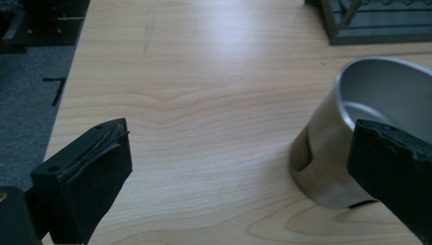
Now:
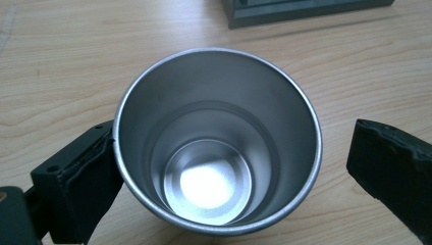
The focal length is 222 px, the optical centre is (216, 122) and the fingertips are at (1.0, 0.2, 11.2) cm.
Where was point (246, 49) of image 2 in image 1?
[346, 64]
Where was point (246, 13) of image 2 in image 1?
[347, 33]
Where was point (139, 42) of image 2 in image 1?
[255, 47]
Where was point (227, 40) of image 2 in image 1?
[328, 54]
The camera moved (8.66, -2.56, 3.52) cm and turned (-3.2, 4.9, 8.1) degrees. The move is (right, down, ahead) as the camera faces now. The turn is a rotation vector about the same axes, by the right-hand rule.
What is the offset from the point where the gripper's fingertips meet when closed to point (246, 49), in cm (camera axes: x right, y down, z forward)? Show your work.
Same point in image 1: (346, 64)
Lens distortion: small
Without the rotation = (346, 64) rotated by (3.2, -4.9, -8.1) degrees = (314, 37)
Disparity in x = 314 - 246 = 68 px
Pixels from centre = 314 - 216 = 98 px
Depth = (focal length * move right - pixels from centre * move ahead) / disparity = (222 * 8.66 - 98 * 3.52) / 68 = (1922.52 - 344.96) / 68 = 1577.56 / 68 = 23.2 cm
Right of the camera = (x - centre x) * depth / focal length = (246 - 216) * 23.2 / 222 = 3.1 cm
Down from the camera = (y - centre y) * depth / focal length = (49 - 122) * 23.2 / 222 = -7.6 cm
Offset = (right, down, depth) - fingertips = (3.1, -7.6, 23.2) - (1.0, 0.2, 11.2) = (2.1, -7.8, 12.0) cm
If I closed now, would that point be between the fingertips? no
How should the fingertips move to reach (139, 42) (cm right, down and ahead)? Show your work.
Same point in image 1: (255, 47)
Lens distortion: small
Without the rotation = (255, 47) rotated by (3.2, -4.9, -8.1) degrees = (224, 30)
Disparity in x = 224 - 139 = 85 px
Pixels from centre = 224 - 216 = 8 px
Depth = (focal length * move right - pixels from centre * move ahead) / disparity = (222 * 8.66 - 8 * 3.52) / 85 = (1922.52 - 28.16) / 85 = 1894.36 / 85 = 22.3 cm
Right of the camera = (x - centre x) * depth / focal length = (139 - 216) * 22.3 / 222 = -7.7 cm
Down from the camera = (y - centre y) * depth / focal length = (42 - 122) * 22.3 / 222 = -8.0 cm
Offset = (right, down, depth) - fingertips = (-7.7, -8.0, 22.3) - (1.0, 0.2, 11.2) = (-8.7, -8.2, 11.1) cm
If I closed now, would that point be between the fingertips? no
